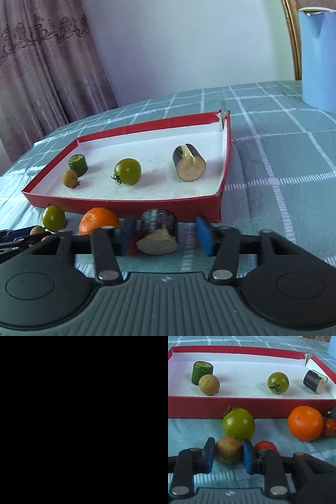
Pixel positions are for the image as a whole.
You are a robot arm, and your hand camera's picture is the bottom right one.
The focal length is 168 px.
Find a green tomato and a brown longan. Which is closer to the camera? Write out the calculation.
Green tomato: pixel (278, 383), depth ~ 24.2 cm
Brown longan: pixel (229, 449), depth ~ 13.5 cm
Compare the depths: 13.5 < 24.2
Closer: brown longan
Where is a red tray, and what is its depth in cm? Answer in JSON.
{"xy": [198, 408], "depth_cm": 18.8}
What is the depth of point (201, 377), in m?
0.23
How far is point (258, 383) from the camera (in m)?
0.28
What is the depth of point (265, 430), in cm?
19.2
